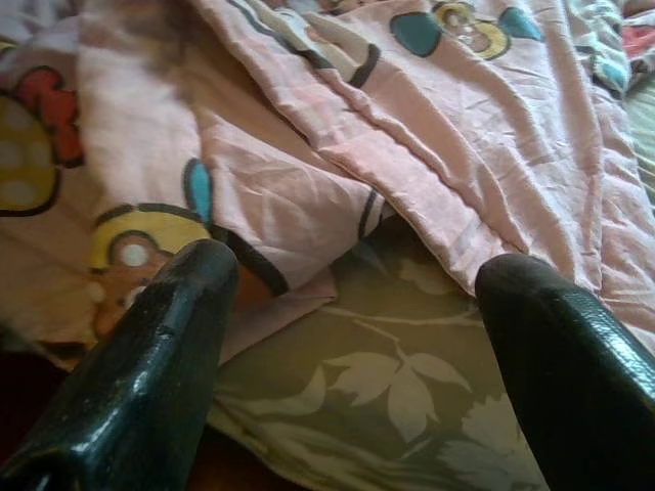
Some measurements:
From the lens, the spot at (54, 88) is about 20.9 centimeters away.
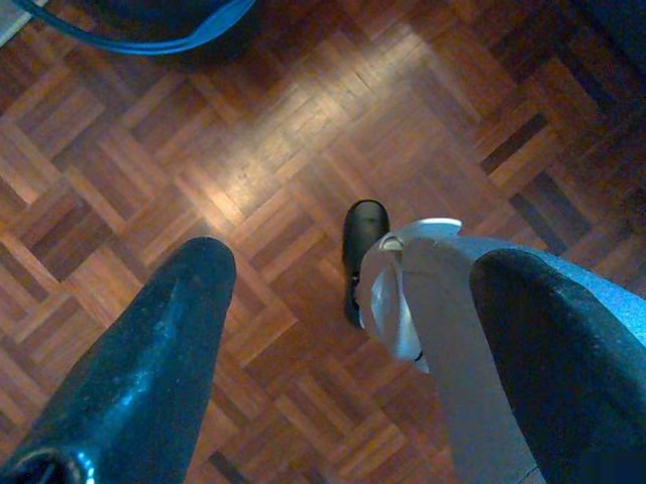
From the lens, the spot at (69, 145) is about 62.7 centimeters away.
